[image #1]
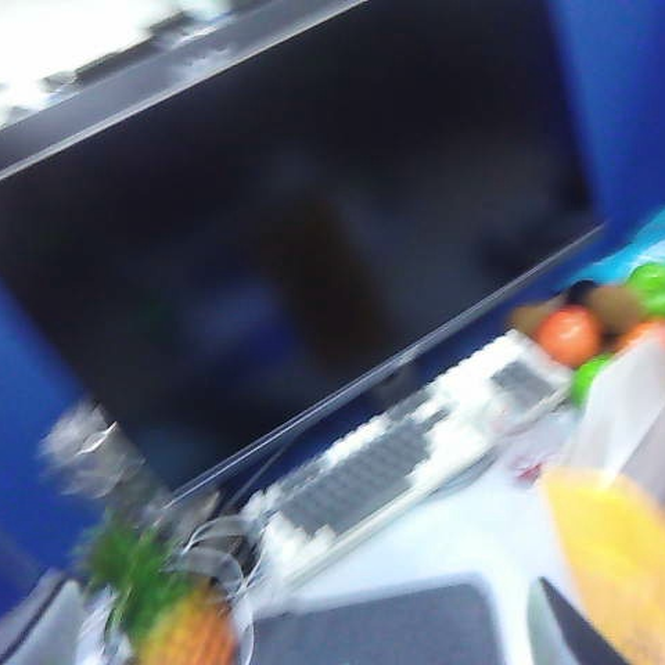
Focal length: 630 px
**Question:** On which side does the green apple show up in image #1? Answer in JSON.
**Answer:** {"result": "right"}

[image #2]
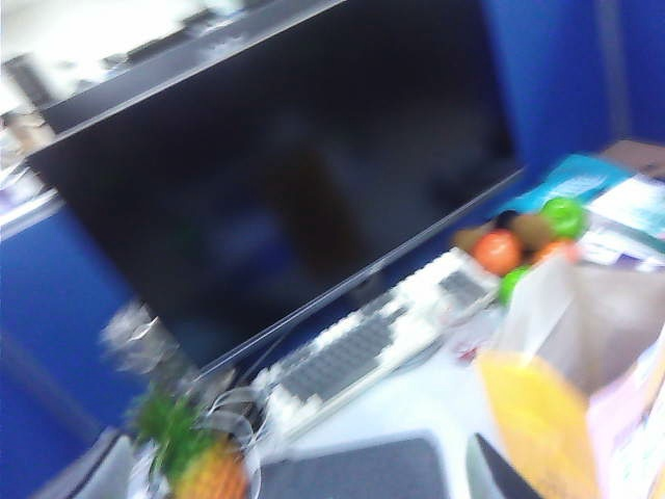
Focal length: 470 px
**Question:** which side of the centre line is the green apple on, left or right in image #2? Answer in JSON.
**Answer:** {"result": "right"}

